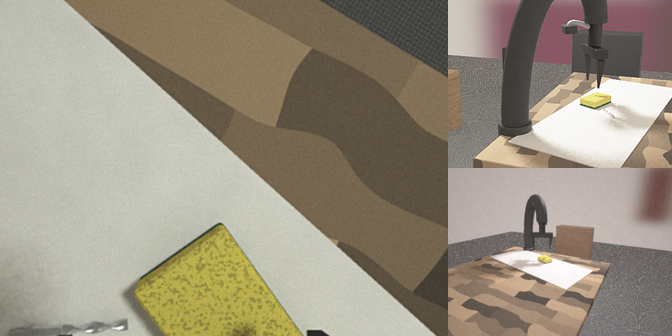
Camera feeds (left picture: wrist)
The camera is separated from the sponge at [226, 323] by 211 mm.
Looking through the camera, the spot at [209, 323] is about 210 mm away.
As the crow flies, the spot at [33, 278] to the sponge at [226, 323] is 119 mm.
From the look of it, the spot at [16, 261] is 226 mm from the camera.
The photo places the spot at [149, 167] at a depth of 229 mm.
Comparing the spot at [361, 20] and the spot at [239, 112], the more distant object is the spot at [361, 20].
